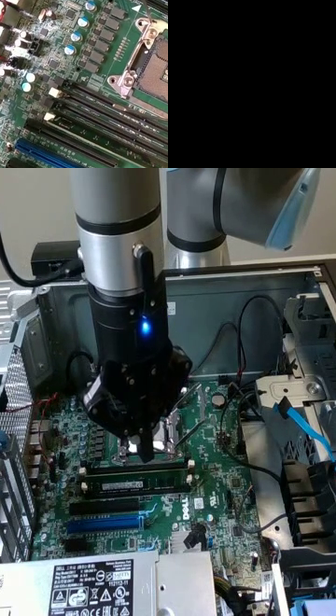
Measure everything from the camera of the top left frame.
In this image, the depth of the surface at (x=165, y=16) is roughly 8.1 inches.
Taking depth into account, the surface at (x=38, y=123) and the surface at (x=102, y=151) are 2.5 inches apart.
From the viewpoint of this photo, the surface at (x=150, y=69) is 8.2 inches away.
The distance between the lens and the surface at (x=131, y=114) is 8.2 inches.
